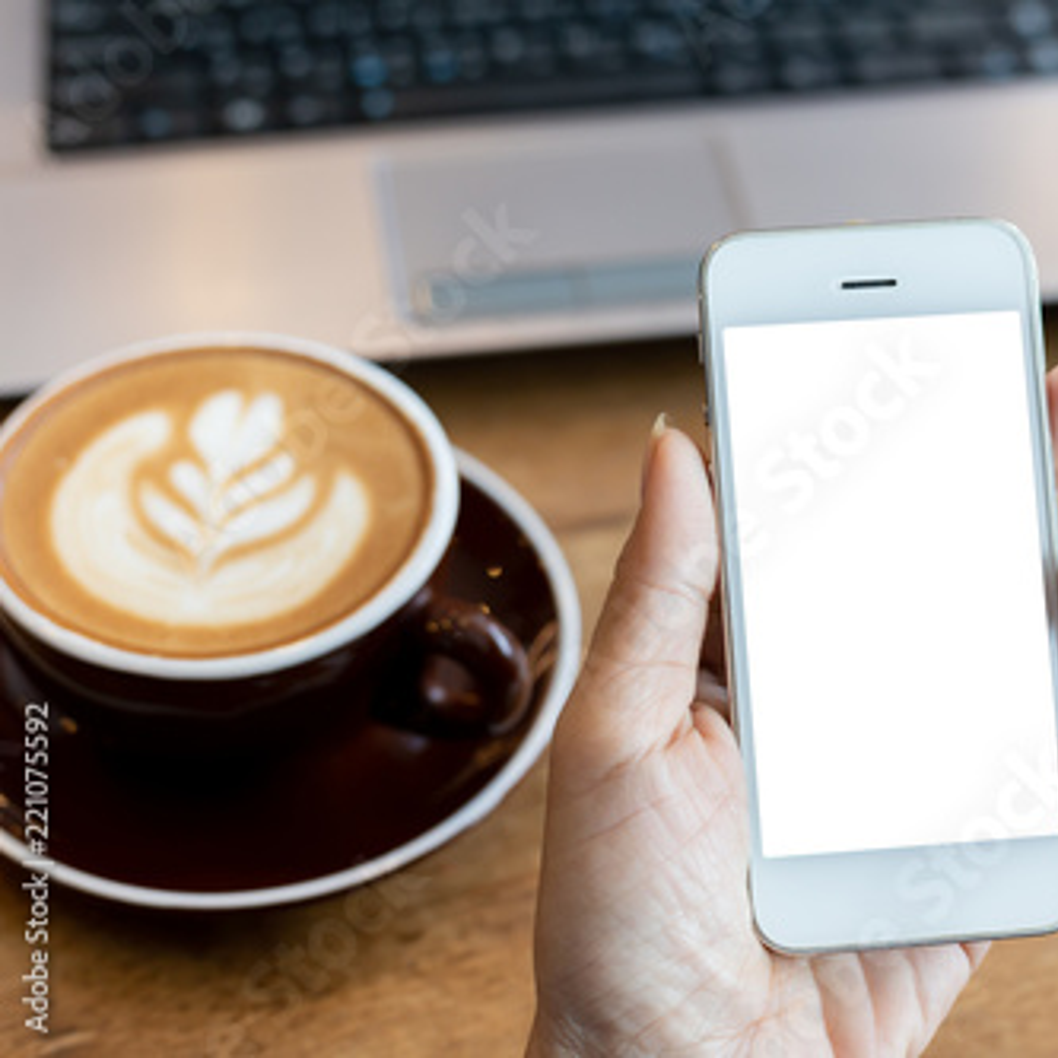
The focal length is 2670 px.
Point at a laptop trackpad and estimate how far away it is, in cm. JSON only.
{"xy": [548, 227], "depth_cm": 66.9}
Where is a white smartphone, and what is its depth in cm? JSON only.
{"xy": [894, 583], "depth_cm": 53.1}
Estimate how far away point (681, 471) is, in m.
0.50
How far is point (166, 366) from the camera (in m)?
0.56
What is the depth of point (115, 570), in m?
0.53
